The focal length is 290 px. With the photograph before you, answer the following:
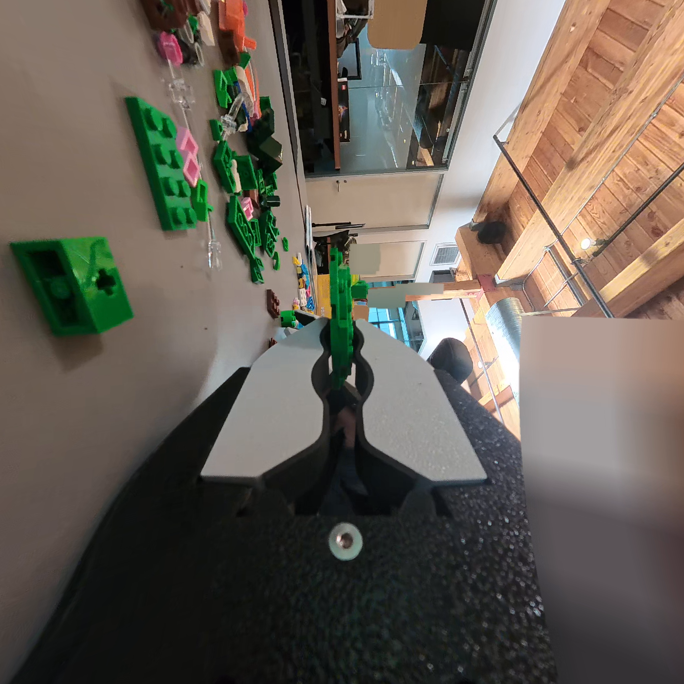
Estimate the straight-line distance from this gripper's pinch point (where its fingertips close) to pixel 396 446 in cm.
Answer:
8.3

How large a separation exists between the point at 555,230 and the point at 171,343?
3528 mm

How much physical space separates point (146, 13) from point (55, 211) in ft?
0.26

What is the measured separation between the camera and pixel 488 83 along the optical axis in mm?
3164

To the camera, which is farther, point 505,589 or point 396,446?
point 396,446

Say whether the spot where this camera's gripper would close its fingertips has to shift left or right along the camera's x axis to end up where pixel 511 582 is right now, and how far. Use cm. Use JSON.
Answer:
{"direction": "right", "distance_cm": 2.6}

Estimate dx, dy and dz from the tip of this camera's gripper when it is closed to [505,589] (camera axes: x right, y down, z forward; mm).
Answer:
(25, 47, -100)

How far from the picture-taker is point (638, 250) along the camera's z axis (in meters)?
2.53

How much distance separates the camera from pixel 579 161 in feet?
8.70

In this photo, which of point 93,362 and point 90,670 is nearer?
point 90,670

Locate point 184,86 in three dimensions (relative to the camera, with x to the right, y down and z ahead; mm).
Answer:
(-52, -84, 95)

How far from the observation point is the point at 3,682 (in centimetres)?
4.1

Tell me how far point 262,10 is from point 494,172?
15.551 ft

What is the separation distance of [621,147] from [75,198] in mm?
3941

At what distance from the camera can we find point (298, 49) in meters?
1.26

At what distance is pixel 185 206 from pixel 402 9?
1734mm

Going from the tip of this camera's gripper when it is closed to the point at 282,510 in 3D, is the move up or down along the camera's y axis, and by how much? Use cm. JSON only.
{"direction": "down", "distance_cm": 4.3}

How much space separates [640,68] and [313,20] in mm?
2559

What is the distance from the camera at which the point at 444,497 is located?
6.0 centimetres

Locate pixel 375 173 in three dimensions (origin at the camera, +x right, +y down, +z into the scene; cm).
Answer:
(46.0, -230.7, 392.4)

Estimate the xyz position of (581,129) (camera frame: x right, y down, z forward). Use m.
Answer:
(2.516, -2.232, 3.019)

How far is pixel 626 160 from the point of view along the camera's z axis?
8.494 feet

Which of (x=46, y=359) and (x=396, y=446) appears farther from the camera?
(x=396, y=446)

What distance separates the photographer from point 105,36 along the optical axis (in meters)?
0.07

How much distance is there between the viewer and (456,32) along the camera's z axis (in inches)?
46.56
